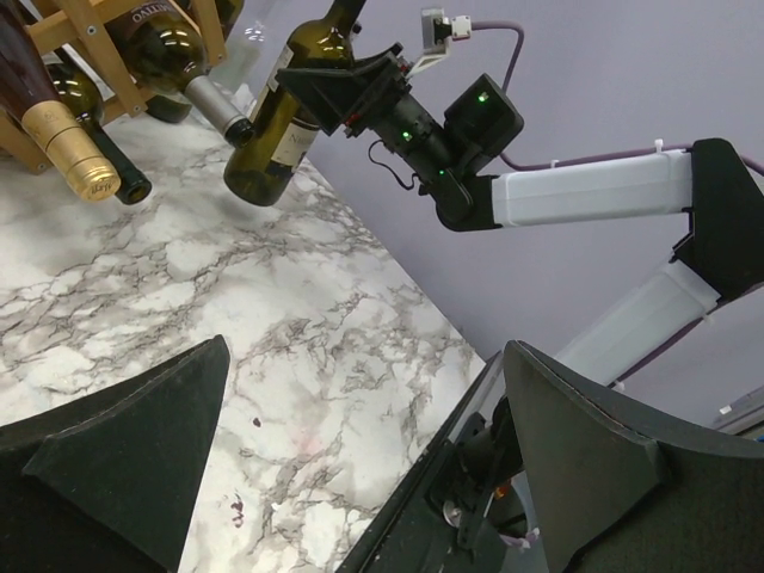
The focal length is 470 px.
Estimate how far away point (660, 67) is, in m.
0.641
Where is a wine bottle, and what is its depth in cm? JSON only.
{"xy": [160, 47], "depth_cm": 41.9}
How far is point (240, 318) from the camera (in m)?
0.500
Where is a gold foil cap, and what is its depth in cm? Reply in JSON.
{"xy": [49, 122], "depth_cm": 29.9}
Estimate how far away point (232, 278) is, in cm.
53.1
